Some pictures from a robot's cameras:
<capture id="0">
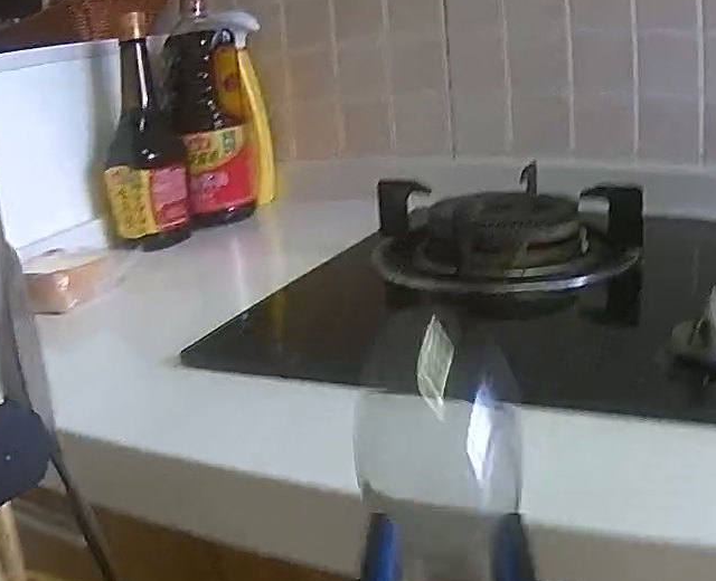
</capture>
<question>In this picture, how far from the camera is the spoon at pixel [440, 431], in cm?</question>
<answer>Approximately 12.2 cm</answer>
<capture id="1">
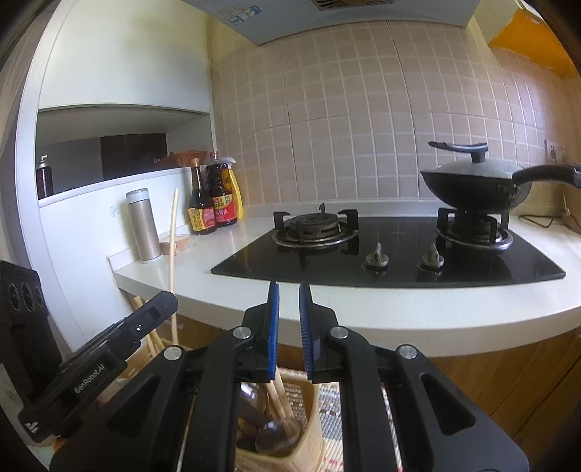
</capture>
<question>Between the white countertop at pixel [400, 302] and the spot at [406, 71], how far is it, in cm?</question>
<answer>Approximately 76.1 cm</answer>
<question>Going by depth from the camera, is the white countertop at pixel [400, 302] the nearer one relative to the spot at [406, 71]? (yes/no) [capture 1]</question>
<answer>Yes</answer>
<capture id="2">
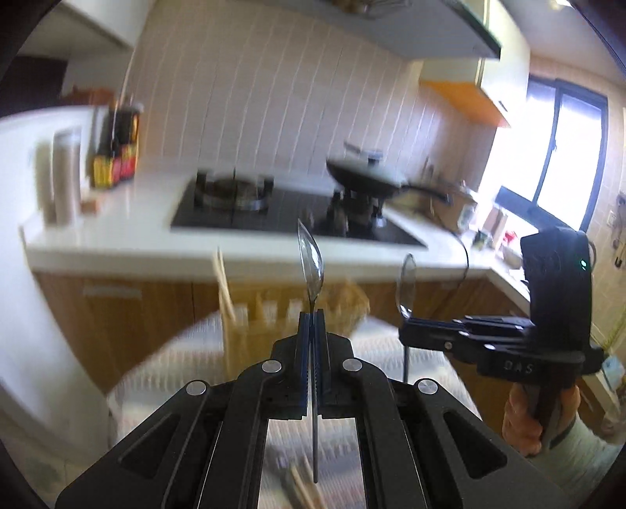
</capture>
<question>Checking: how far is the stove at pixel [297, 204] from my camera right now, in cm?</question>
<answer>Approximately 72.7 cm</answer>
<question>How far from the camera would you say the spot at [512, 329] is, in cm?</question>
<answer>Approximately 14.1 cm</answer>
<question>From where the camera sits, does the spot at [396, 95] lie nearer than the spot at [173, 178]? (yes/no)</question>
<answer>No</answer>
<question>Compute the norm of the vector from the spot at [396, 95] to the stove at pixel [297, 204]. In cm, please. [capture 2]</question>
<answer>Approximately 74.9 cm</answer>
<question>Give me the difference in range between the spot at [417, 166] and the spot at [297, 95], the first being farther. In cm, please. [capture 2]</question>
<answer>Approximately 36.6 cm</answer>
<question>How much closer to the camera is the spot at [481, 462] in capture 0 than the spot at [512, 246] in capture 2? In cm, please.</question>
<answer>99.2 cm</answer>
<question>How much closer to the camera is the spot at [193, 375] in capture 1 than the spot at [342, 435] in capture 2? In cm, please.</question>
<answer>21.0 cm</answer>
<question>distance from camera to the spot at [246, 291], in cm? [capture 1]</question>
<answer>Approximately 34.3 cm</answer>
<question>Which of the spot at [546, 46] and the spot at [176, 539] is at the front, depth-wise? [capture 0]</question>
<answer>The spot at [176, 539]</answer>
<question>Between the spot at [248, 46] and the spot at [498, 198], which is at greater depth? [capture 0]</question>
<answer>The spot at [248, 46]</answer>
